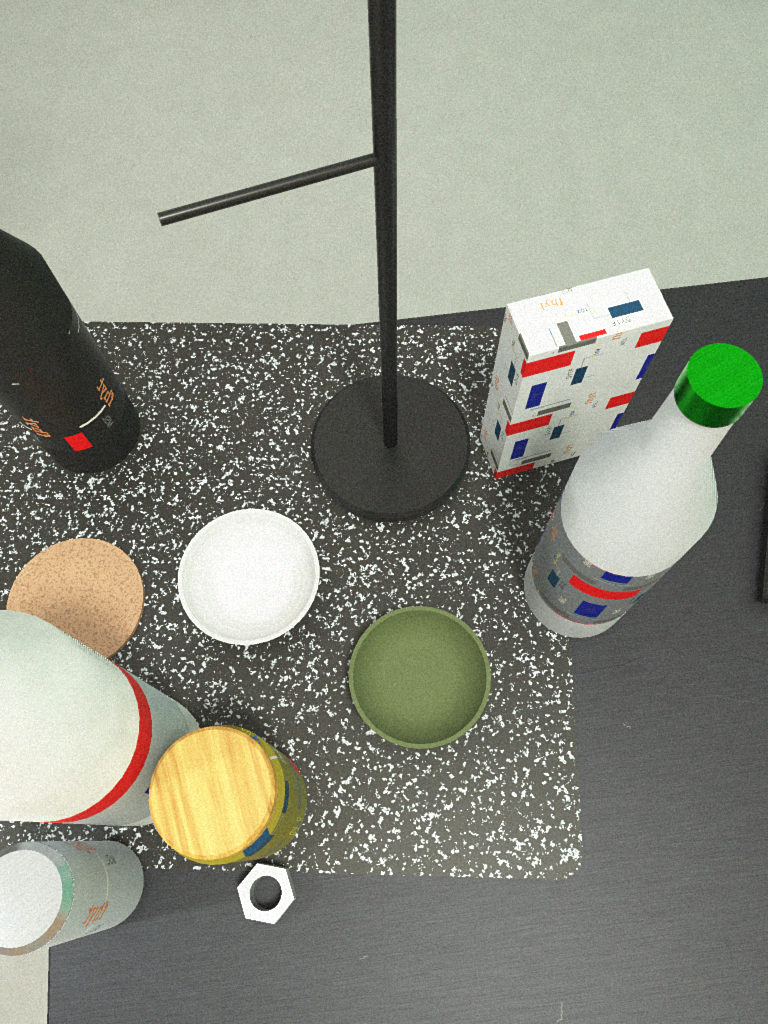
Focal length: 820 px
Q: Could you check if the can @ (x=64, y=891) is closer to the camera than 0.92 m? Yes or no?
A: Yes
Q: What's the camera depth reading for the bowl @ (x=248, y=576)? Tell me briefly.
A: That's 0.613 m.
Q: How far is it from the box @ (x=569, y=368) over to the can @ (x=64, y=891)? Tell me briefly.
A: Roughly 0.405 m.
